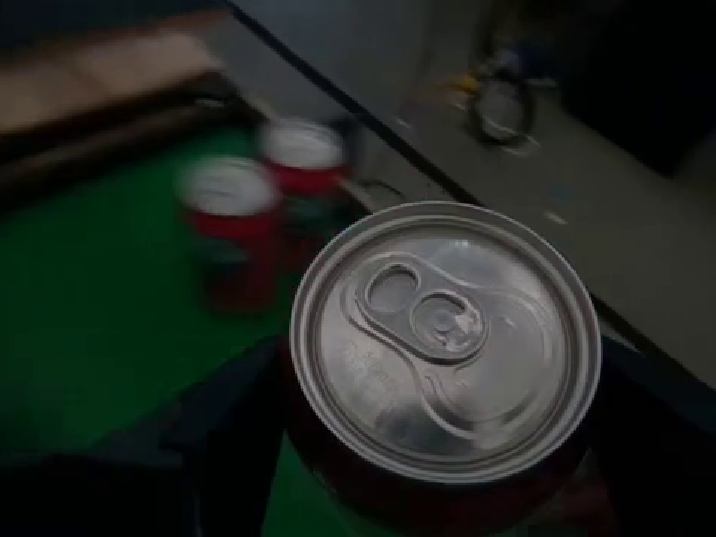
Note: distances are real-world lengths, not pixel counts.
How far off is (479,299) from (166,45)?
64.3 cm

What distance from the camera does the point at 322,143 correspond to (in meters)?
0.37

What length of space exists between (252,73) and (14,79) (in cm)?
164.2

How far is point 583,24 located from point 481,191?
1.27m

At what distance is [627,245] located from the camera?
5.936ft

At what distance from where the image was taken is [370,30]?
2.44 m

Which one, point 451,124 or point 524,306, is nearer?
point 524,306

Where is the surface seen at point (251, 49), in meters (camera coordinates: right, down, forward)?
(-0.467, -0.961, 2.147)

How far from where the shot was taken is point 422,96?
7.151ft

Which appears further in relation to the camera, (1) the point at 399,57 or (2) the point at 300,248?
(1) the point at 399,57

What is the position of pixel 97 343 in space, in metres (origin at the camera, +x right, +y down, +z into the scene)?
(-0.199, 0.058, 0.376)

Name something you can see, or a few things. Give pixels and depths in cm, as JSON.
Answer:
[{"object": "red can", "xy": [440, 336], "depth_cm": 8.4}]

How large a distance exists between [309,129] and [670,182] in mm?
2258

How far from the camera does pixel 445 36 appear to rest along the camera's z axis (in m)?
2.55

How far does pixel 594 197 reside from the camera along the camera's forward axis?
6.391ft

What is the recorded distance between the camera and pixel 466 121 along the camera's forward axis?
6.936ft

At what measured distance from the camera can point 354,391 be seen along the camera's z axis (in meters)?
0.08

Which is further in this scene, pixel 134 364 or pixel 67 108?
pixel 67 108
